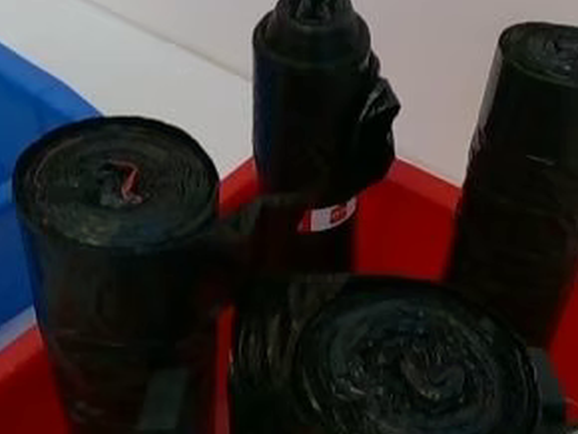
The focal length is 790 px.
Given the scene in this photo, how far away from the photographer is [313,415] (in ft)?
0.453

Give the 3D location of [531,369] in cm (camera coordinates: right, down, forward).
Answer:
(4.3, 2.7, 13.9)

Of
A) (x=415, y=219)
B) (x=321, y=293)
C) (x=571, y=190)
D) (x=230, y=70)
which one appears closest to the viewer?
(x=321, y=293)

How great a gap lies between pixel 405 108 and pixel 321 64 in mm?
193

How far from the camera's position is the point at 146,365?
0.612 ft

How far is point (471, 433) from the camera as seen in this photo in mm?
146

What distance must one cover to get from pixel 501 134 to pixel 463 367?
10.1cm

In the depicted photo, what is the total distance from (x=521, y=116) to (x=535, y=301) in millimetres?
74

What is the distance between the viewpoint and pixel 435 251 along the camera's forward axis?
32.9 centimetres

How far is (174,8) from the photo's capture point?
19.34 inches

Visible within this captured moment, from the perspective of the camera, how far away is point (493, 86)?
0.229m

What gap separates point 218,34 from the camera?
1.568ft

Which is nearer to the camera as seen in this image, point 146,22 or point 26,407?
point 26,407

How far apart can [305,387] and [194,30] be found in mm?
375

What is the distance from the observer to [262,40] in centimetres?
24.0

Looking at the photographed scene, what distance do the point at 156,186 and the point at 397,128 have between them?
0.887 ft

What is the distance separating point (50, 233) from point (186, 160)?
0.035 m

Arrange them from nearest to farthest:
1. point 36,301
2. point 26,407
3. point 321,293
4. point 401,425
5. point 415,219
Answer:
point 401,425 → point 321,293 → point 36,301 → point 26,407 → point 415,219

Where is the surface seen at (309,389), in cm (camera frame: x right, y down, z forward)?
(0.4, 3.1, 14.8)

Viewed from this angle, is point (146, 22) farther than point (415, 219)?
Yes

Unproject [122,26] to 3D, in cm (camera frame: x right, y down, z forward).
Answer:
(-11.1, -12.8, 52.3)

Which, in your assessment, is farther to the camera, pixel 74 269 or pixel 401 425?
pixel 74 269

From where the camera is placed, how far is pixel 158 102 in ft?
1.537
